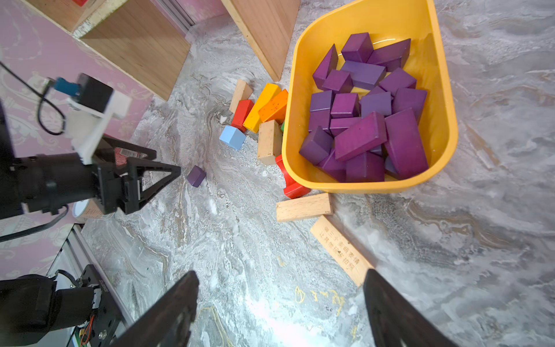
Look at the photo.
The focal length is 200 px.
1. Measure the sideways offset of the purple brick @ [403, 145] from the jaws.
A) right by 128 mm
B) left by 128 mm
A) right by 128 mm
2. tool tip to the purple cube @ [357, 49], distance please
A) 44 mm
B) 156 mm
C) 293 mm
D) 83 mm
C) 293 mm
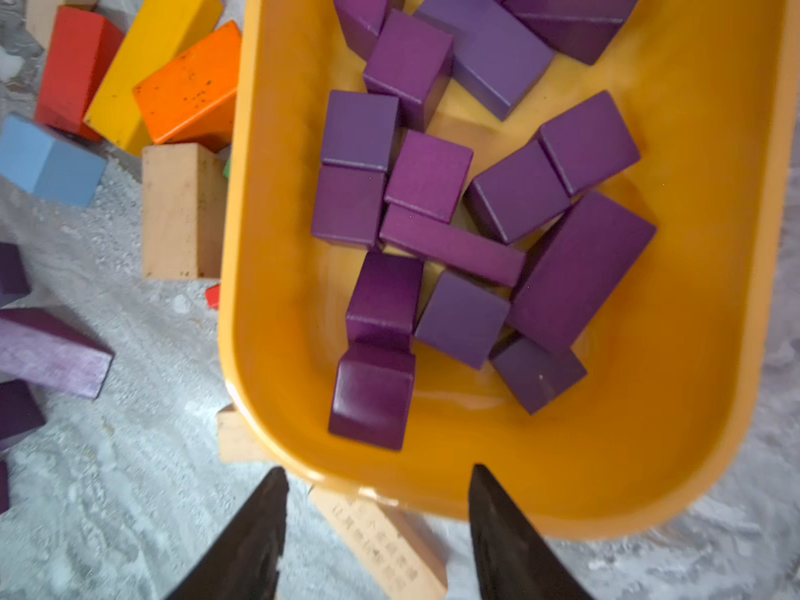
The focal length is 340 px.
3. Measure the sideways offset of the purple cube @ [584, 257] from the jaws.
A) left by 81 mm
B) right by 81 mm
B) right by 81 mm
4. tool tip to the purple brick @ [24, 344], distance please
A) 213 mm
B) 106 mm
A) 213 mm
